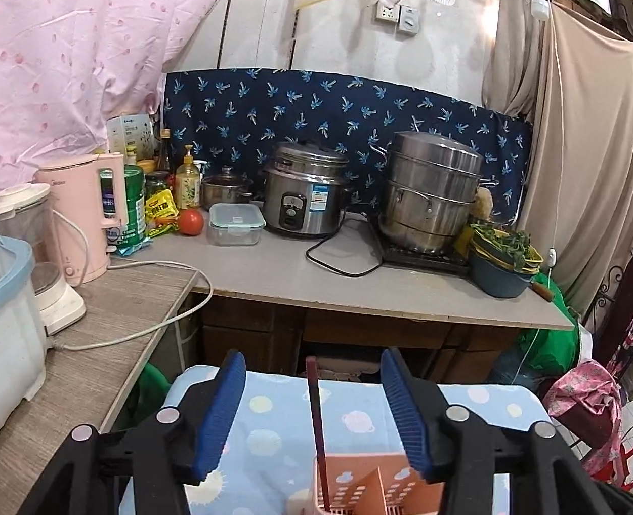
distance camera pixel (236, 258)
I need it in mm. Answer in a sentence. I'd estimate 753 millimeters.
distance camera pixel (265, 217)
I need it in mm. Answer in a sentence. I'd estimate 917 millimeters.
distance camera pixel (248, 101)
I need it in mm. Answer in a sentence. I'd estimate 997 millimeters.
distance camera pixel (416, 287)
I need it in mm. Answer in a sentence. I'd estimate 757 millimeters.
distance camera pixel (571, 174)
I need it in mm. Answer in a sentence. I'd estimate 893 millimeters.
